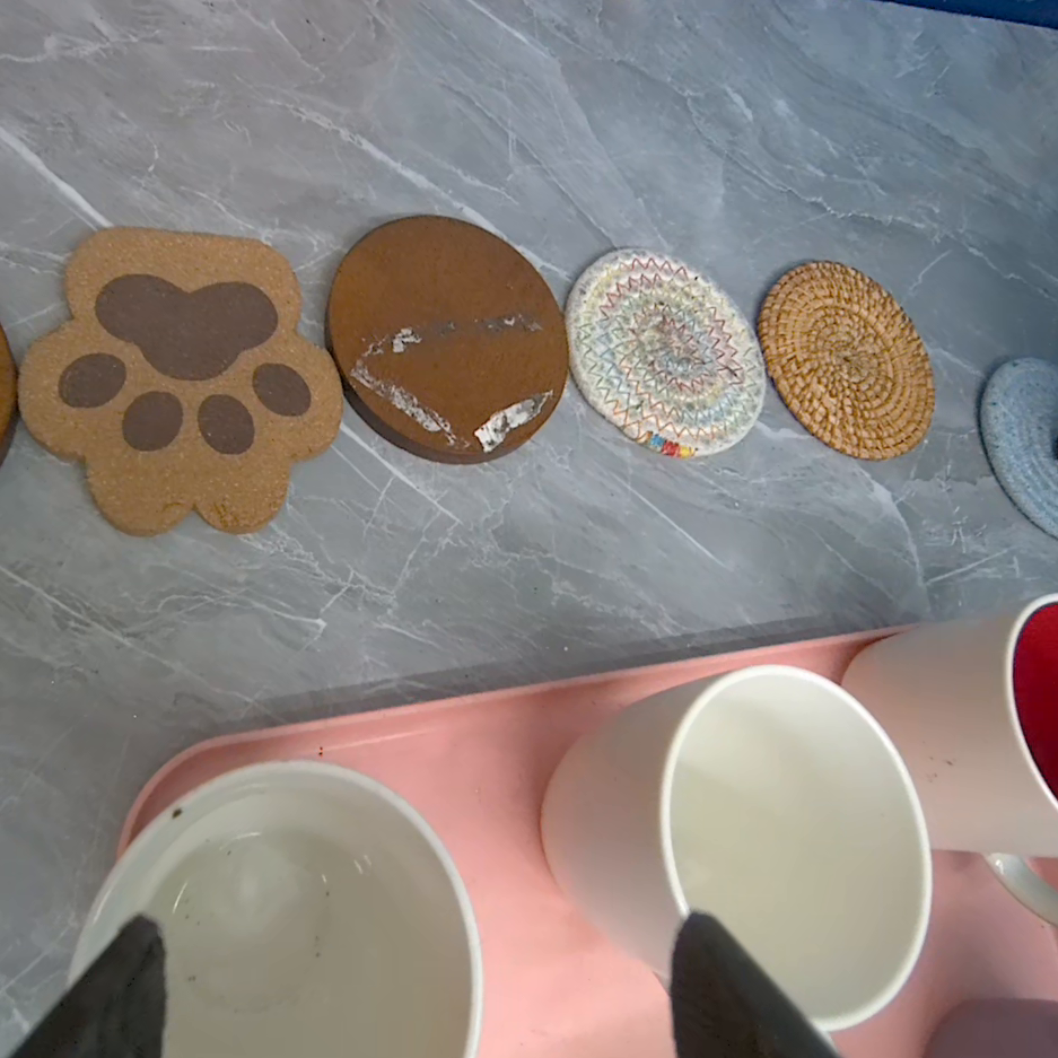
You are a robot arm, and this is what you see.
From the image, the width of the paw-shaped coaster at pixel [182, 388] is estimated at 117 mm.
